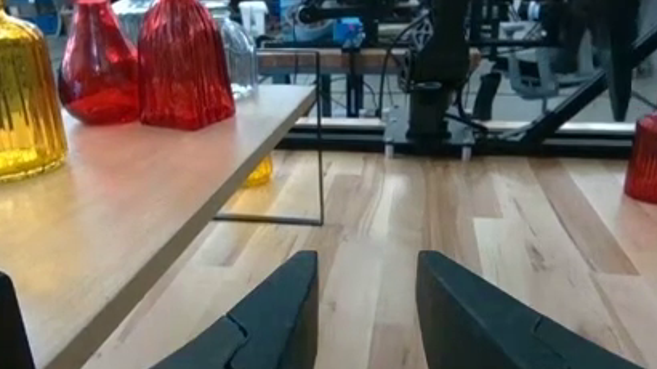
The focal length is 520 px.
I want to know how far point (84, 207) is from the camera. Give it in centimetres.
24.4 centimetres.
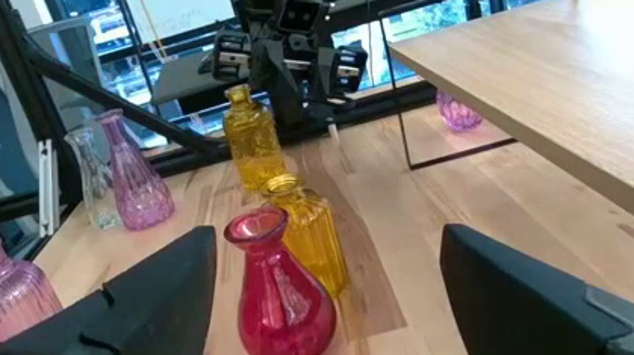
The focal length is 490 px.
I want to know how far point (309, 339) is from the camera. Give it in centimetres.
32.2 centimetres.
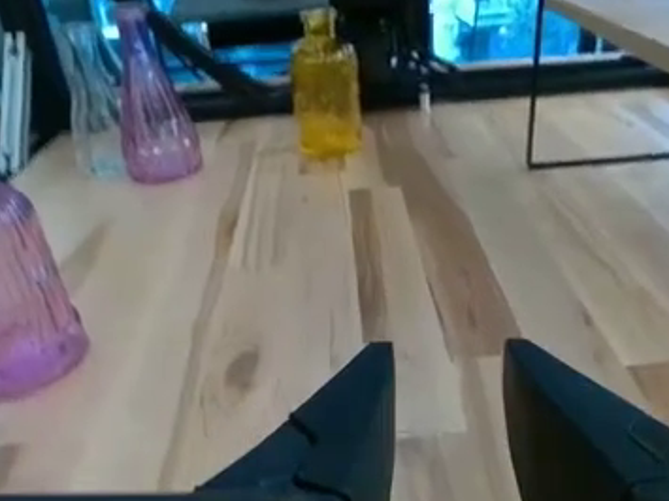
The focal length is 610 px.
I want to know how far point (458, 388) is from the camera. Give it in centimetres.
30.1 centimetres.
